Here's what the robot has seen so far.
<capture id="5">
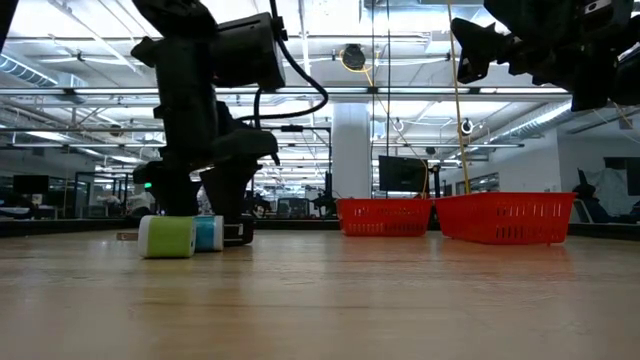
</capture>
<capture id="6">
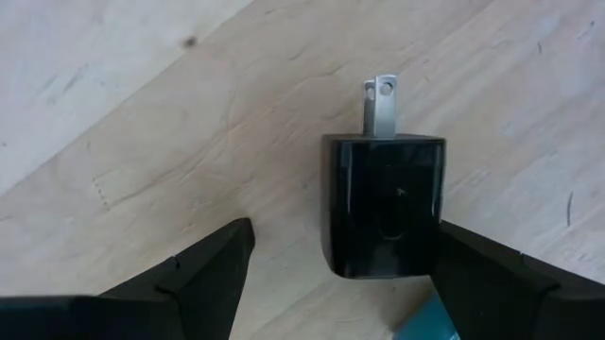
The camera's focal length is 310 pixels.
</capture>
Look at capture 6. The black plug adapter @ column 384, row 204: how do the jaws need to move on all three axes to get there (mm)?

Right by 11 mm / up by 19 mm / back by 21 mm

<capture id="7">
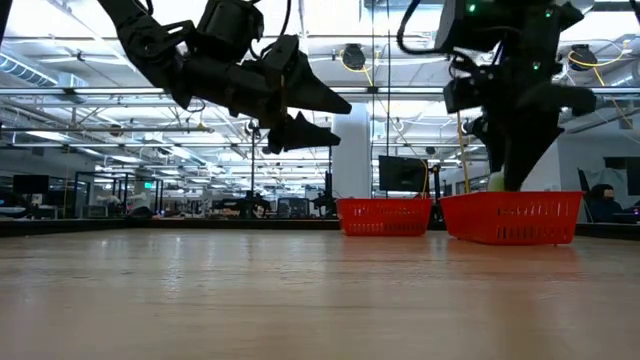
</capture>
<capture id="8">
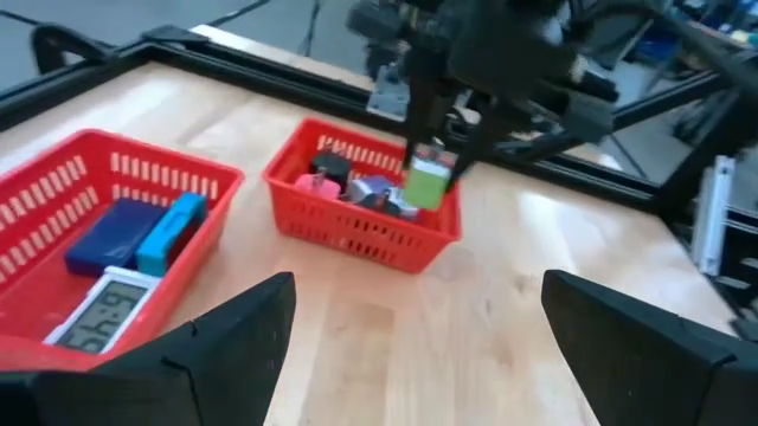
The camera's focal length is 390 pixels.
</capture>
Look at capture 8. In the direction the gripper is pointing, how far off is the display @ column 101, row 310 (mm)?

83 mm

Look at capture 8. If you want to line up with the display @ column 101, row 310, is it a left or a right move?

Left

